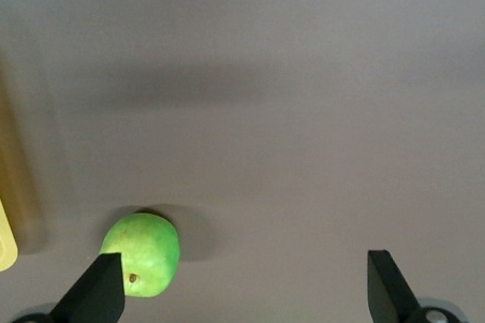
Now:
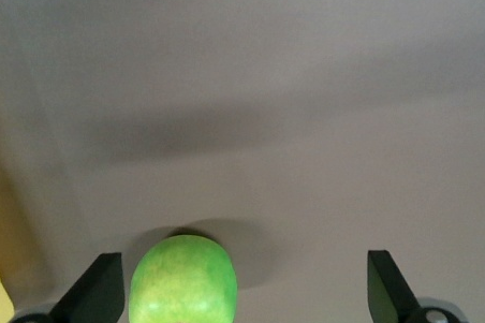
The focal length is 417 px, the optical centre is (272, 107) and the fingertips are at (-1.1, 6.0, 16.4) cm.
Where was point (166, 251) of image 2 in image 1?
[129, 222]
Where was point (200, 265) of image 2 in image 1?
[151, 234]
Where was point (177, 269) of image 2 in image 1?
[134, 235]
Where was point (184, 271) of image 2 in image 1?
[139, 237]
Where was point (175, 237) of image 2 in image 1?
[138, 214]
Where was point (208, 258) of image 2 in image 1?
[159, 230]
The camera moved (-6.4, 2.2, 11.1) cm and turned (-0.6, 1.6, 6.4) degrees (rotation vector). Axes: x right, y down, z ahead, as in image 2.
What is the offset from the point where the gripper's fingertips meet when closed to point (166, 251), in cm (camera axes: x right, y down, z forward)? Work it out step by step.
In image 1: (129, 222)
Lens distortion: small
With the camera's turn undone = (129, 222) rotated by (0.6, -1.6, -6.4) degrees = (130, 234)
Disparity in x = 130 - 166 = -36 px
Pixels from centre = 130 - 272 = -142 px
Depth = (focal length · move right - pixels from centre · move ahead) / disparity = (417 · (-6.4) - (-142) · 11.1) / (-36) = (-2668.8 - (-1576.2)) / (-36) = -1092.6 / (-36) = 30.3 cm
Right of the camera = (x - centre x) · depth / focal length = (166 - 272) · 30.3 / 417 = -7.7 cm
Down from the camera = (y - centre y) · depth / focal length = (251 - 107) · 30.3 / 417 = 10.5 cm
From the fingertips = (right, down, depth) - fingertips = (-7.7, 10.5, 30.3) - (-1.1, 6.0, 16.4) = (-6.6, 4.5, 13.9) cm
If I closed now, would that point be between the fingertips? no
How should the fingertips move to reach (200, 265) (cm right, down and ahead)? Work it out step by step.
In image 1: (151, 234)
Lens distortion: small
With the camera's turn undone = (151, 234) rotated by (0.6, -1.6, -6.4) degrees = (154, 244)
Disparity in x = 154 - 200 = -46 px
Pixels from centre = 154 - 272 = -118 px
Depth = (focal length · move right - pixels from centre · move ahead) / disparity = (417 · (-6.4) - (-118) · 11.1) / (-46) = (-2668.8 - (-1309.8)) / (-46) = -1359 / (-46) = 29.5 cm
Right of the camera = (x - centre x) · depth / focal length = (200 - 272) · 29.5 / 417 = -5.1 cm
Down from the camera = (y - centre y) · depth / focal length = (265 - 107) · 29.5 / 417 = 11.2 cm
From the fingertips = (right, down, depth) - fingertips = (-5.1, 11.2, 29.5) - (-1.1, 6.0, 16.4) = (-4.0, 5.2, 13.1) cm
If I closed now, would that point be between the fingertips? no
